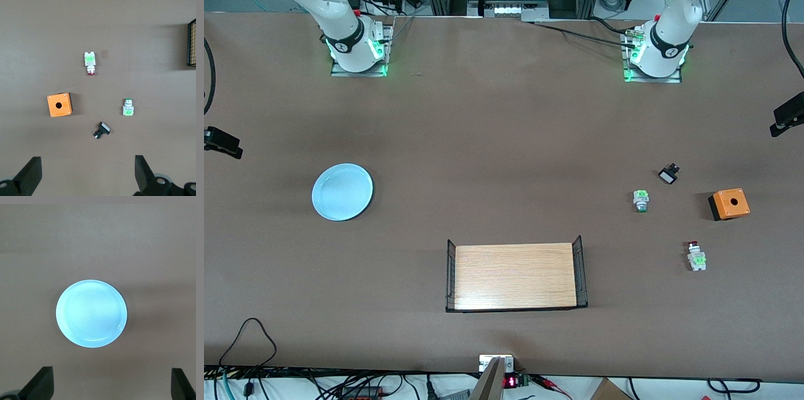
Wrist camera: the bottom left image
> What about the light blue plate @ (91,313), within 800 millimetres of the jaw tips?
Yes.
